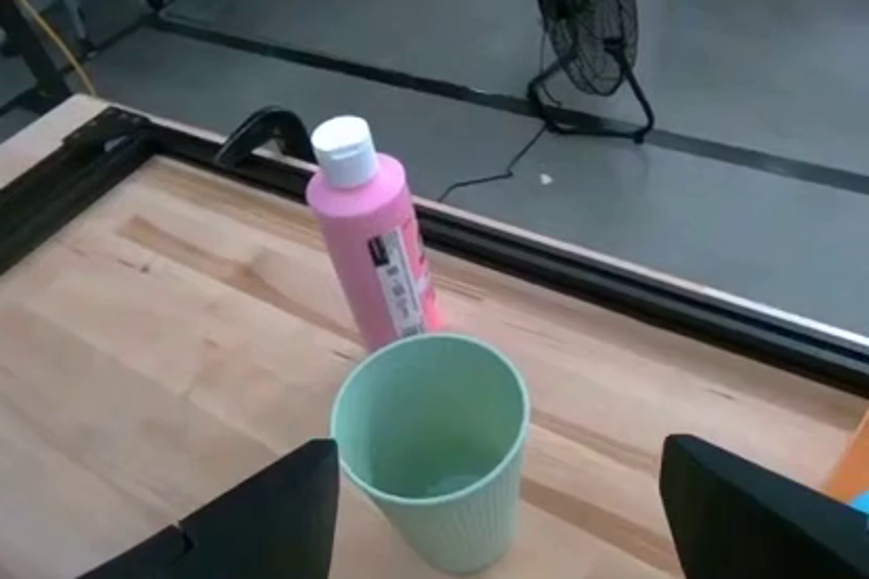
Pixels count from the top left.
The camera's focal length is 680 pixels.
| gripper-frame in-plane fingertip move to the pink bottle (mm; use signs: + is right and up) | [-54, +10] |
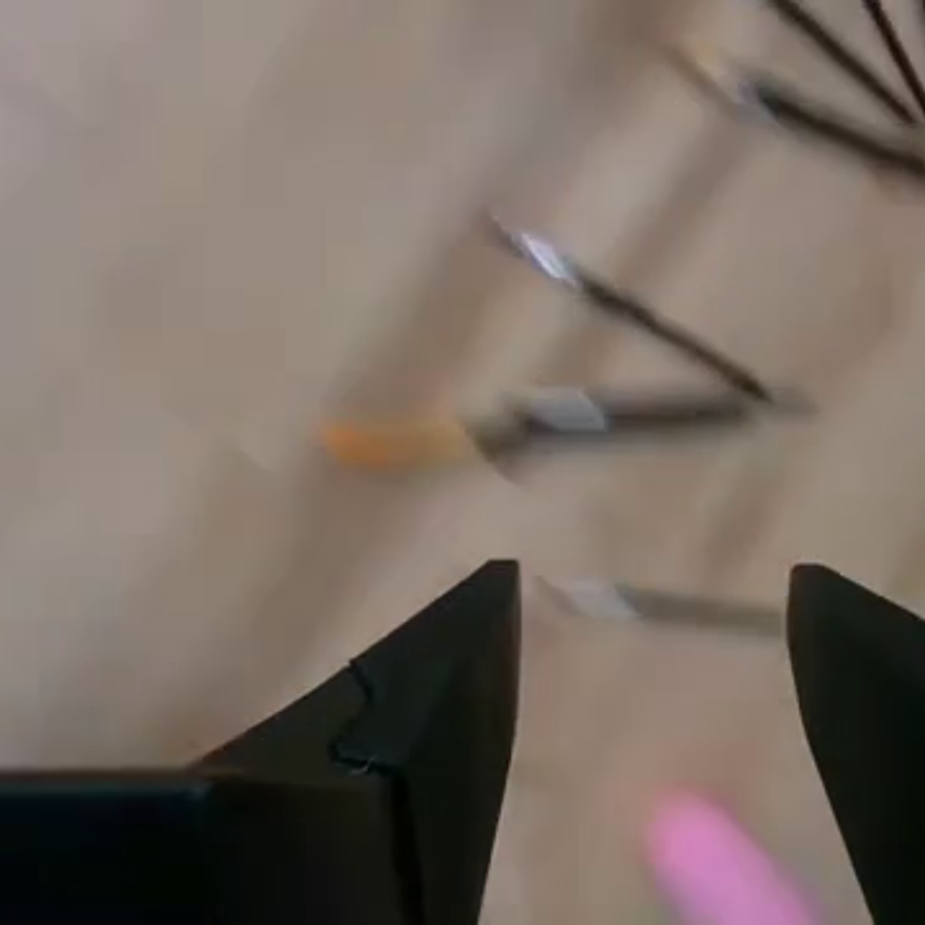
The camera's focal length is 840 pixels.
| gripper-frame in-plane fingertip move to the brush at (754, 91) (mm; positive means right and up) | [+66, +88] |
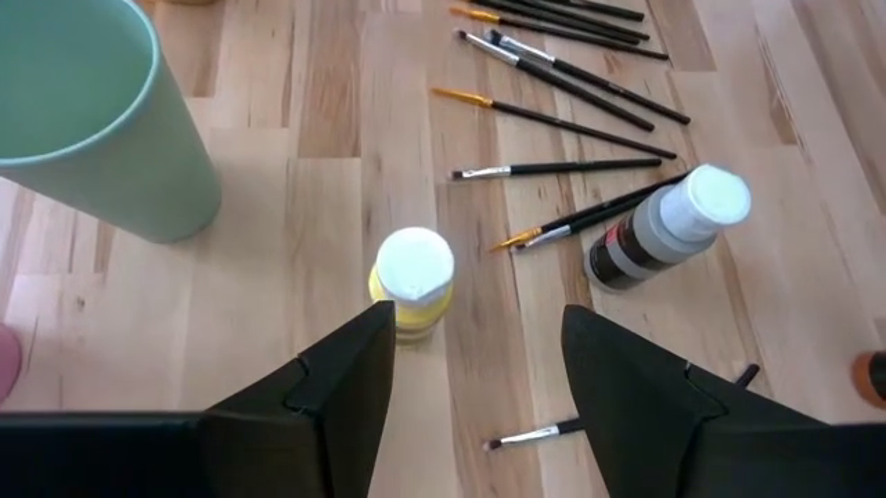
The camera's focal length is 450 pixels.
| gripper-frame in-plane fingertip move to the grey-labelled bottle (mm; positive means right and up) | [+88, +2] |
